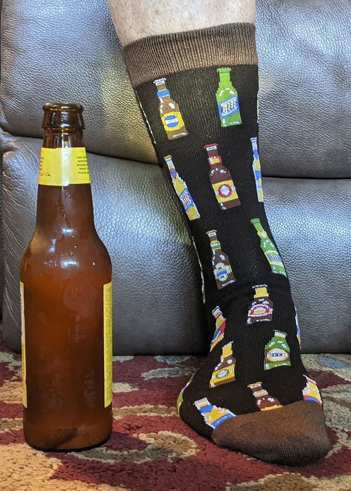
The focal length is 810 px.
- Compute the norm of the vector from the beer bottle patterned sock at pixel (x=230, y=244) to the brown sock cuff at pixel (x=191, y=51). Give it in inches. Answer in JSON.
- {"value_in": 5.9}
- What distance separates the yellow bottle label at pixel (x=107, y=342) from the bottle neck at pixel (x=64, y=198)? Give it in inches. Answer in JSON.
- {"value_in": 3.8}
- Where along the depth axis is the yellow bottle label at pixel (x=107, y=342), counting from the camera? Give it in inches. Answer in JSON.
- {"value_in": 20.6}
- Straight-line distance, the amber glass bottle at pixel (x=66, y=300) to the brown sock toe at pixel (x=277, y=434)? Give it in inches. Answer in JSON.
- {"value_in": 6.2}
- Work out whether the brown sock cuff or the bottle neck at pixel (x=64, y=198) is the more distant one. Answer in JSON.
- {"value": "brown sock cuff"}
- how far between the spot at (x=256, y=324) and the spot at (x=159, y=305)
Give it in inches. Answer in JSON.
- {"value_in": 5.0}
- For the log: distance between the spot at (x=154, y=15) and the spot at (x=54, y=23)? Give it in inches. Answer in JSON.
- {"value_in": 5.7}
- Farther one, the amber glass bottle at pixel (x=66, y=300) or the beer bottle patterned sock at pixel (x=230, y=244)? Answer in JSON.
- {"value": "beer bottle patterned sock"}
